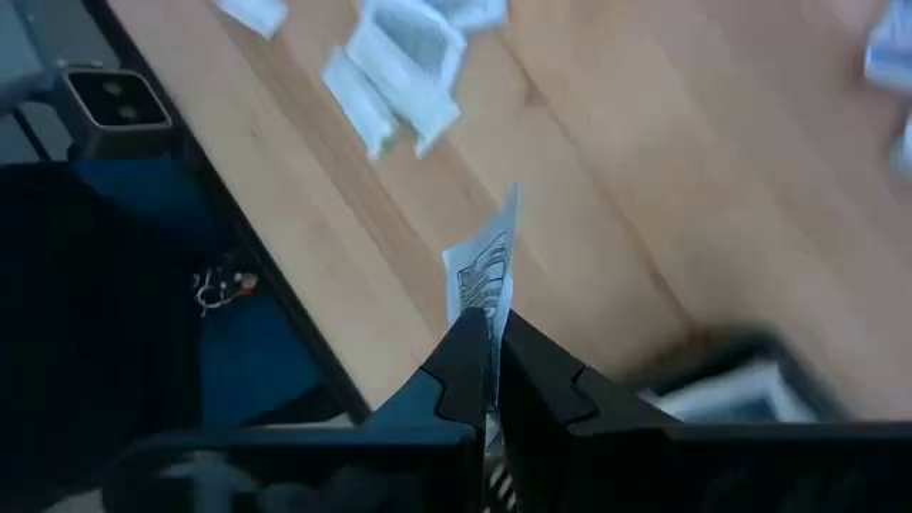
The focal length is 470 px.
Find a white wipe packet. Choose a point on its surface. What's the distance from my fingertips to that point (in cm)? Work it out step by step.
Where the fingertips would meet: pixel (498, 335), depth ≈ 10.9 cm
White wipe packet: pixel (372, 118), depth ≈ 22.6 cm
Forward = object depth - fingertip depth = 22.6 - 10.9 = 11.7 cm
Right of the fingertips ≈ -5.0 cm
Down from the fingertips ≈ -8.5 cm
Total distance = √(forward² + right² + down²) = √(11.7² + (-5.0)² + (-8.5)²) = 15.3 cm
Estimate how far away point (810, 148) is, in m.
0.156
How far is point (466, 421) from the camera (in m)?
0.060
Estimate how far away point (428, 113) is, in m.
0.212
